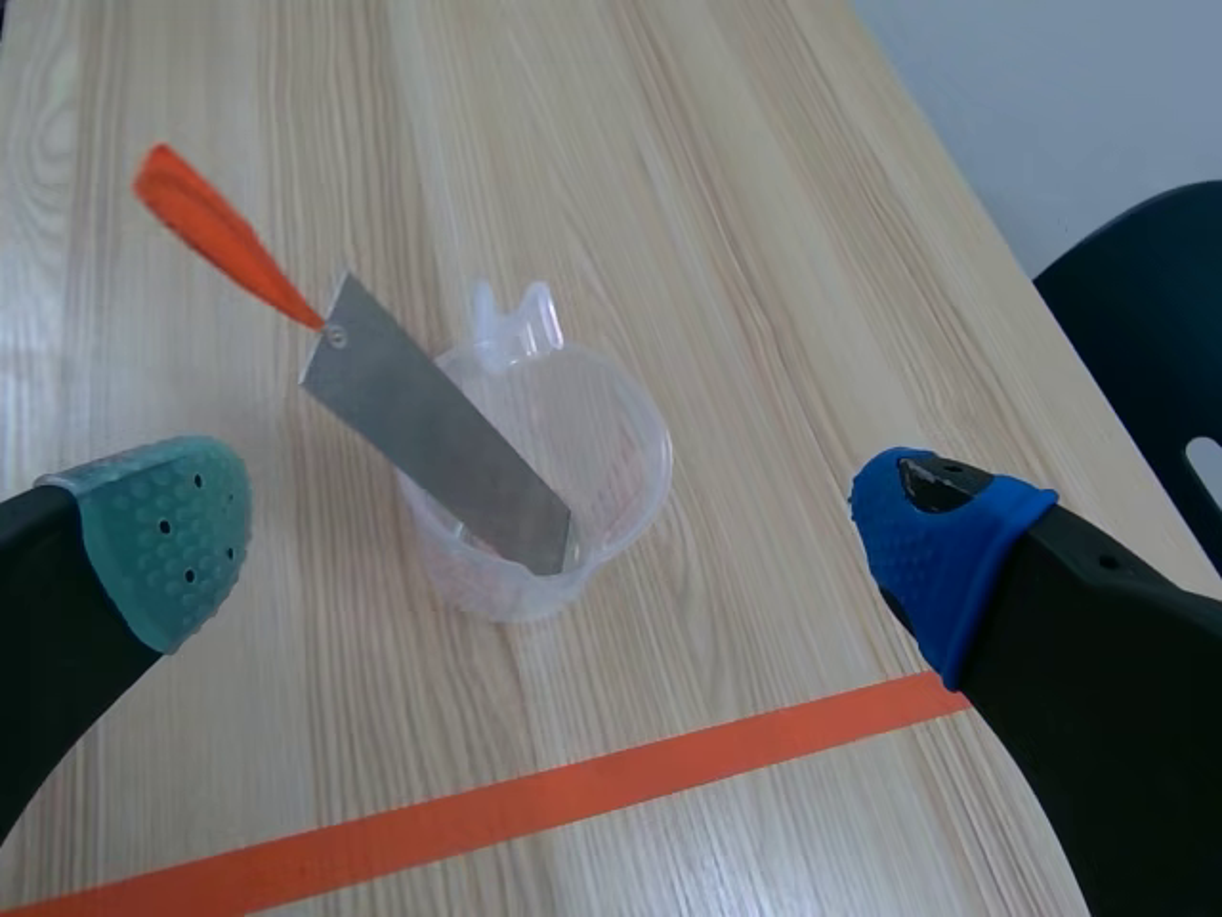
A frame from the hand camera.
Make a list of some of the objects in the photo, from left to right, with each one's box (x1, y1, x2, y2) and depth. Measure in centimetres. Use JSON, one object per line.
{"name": "orange handled metal scraper", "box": [134, 145, 571, 575], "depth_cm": 22.4}
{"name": "clear plastic cup", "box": [399, 283, 672, 623], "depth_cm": 30.4}
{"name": "black chair", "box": [1035, 181, 1222, 573], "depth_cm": 55.1}

